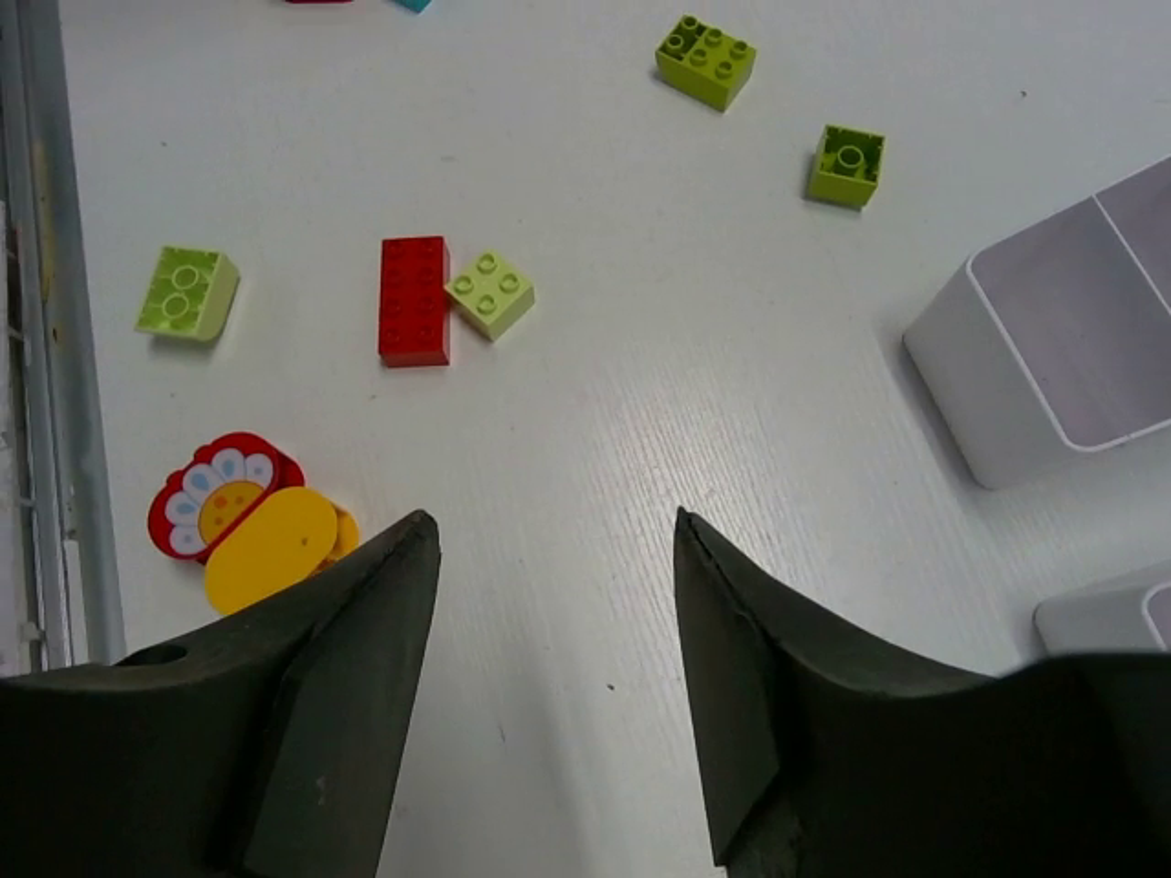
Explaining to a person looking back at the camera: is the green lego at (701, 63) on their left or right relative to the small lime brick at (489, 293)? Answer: left
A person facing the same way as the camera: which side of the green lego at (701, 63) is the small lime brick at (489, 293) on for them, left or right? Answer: left
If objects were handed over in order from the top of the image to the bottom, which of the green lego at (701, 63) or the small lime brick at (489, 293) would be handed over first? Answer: the green lego
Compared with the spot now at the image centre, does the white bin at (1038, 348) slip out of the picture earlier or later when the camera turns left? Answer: earlier
